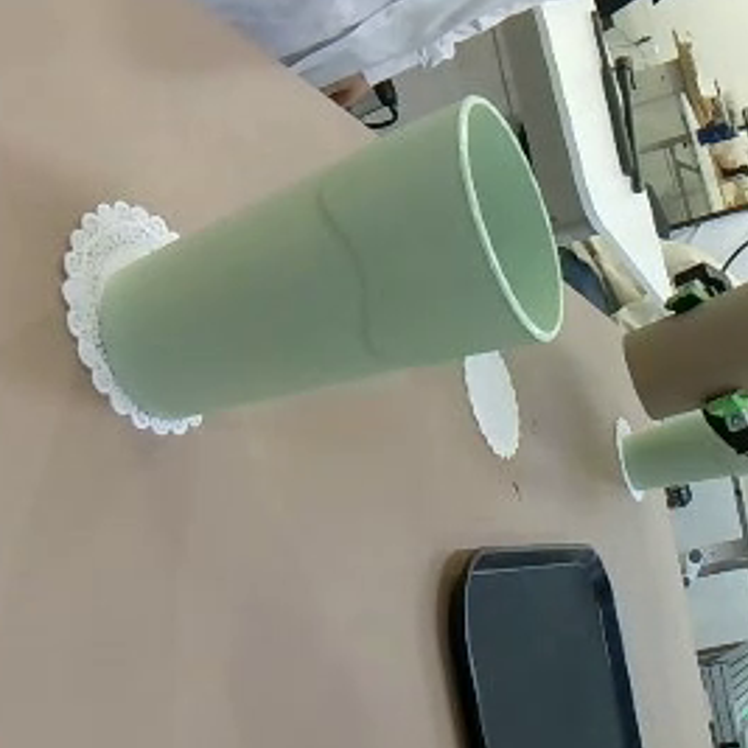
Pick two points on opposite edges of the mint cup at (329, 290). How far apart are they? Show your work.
Physical size: about 17.5 cm
Endpoints: (111, 378), (545, 204)
Size in pixels = sqrt((545 - 111)^2 + (378 - 204)^2) = 468 px
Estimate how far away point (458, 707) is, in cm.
58.6
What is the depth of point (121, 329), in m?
0.36
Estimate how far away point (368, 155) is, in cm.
31.5
